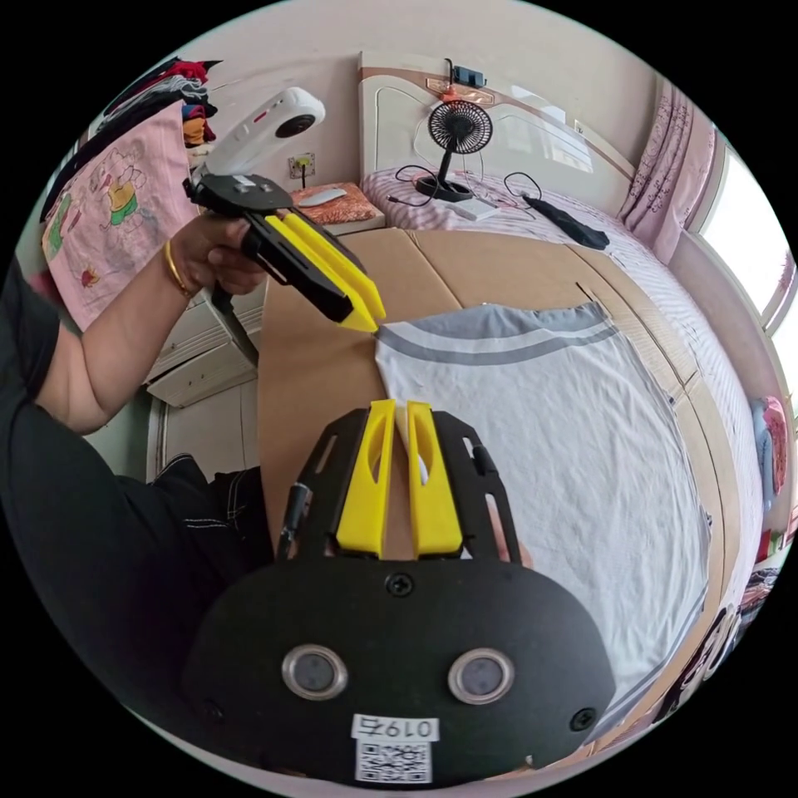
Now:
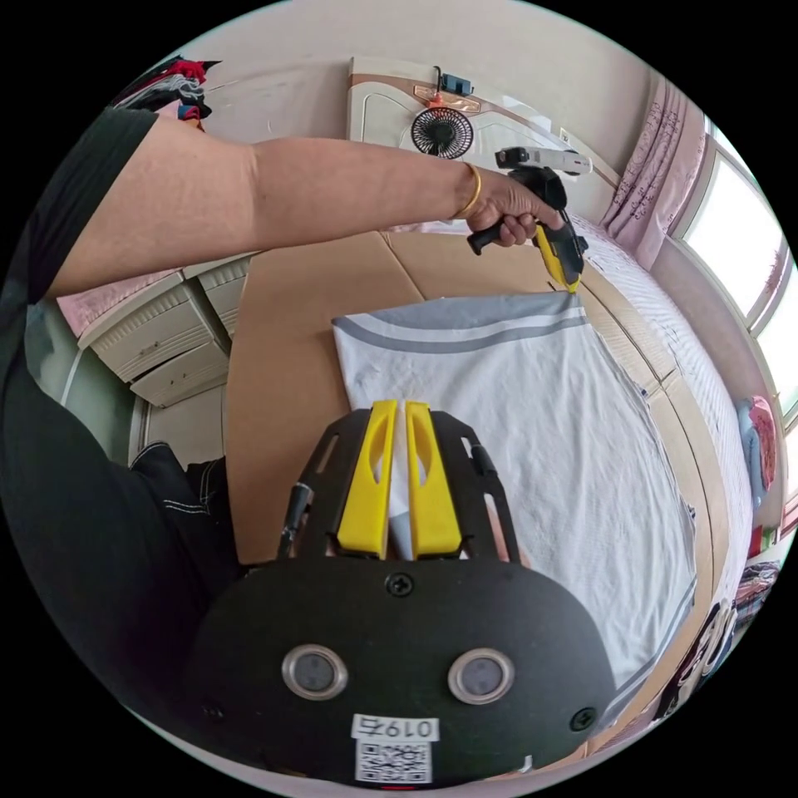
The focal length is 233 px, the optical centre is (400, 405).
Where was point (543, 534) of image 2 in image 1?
[582, 547]
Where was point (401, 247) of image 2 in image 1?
[429, 247]
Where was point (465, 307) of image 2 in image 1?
[504, 316]
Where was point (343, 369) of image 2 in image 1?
[385, 383]
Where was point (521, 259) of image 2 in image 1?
[549, 260]
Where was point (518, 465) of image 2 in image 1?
[562, 481]
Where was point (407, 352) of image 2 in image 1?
[450, 364]
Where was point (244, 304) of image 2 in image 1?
[270, 309]
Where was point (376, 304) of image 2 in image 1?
[415, 312]
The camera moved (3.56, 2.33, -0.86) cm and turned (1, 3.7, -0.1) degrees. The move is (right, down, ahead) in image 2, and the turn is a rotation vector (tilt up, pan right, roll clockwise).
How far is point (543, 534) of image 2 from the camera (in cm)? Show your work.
In image 1: (582, 547)
Lens distortion: too large to triangulate
Estimated depth ≈ 20.6 cm
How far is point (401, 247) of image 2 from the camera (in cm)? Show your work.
In image 1: (429, 247)
Lens distortion: too large to triangulate
Estimated depth ≈ 46.9 cm
